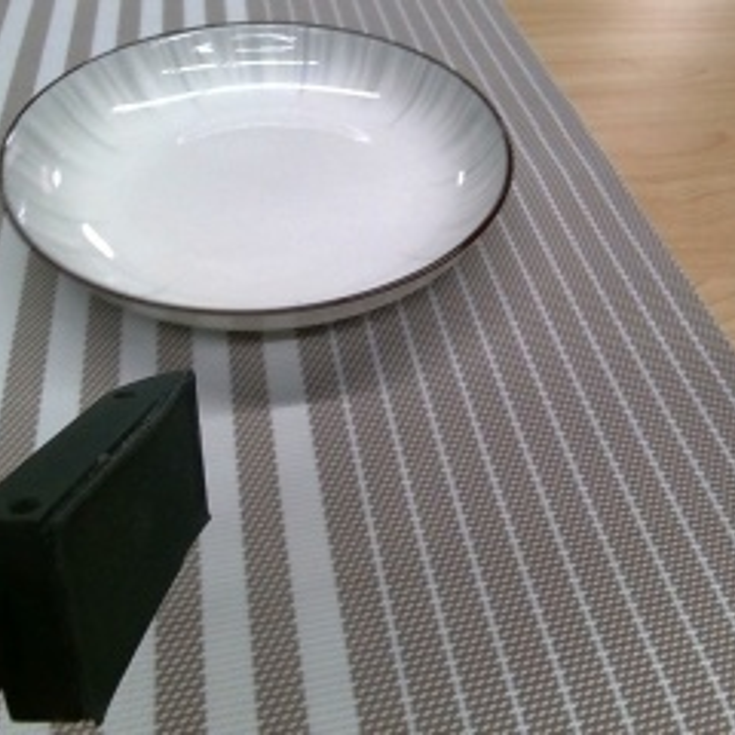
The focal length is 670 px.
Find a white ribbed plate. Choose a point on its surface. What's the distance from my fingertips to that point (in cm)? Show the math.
Where the fingertips would meet: pixel (476, 412), depth ≈ 11.4 cm
White ribbed plate: pixel (255, 169), depth ≈ 27.2 cm
Forward = object depth − fingertip depth = 27.2 − 11.4 = 15.8 cm
Right of the fingertips ≈ -7.7 cm
Down from the fingertips ≈ -8.9 cm
Total distance = √(forward² + right² + down²) = √(15.8² + (-7.7)² + (-8.9)²) = 19.7 cm
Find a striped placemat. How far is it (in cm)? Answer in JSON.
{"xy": [479, 565], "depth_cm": 18.0}
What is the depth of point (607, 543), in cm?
18.7
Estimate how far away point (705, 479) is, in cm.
20.2
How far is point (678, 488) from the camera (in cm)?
20.0
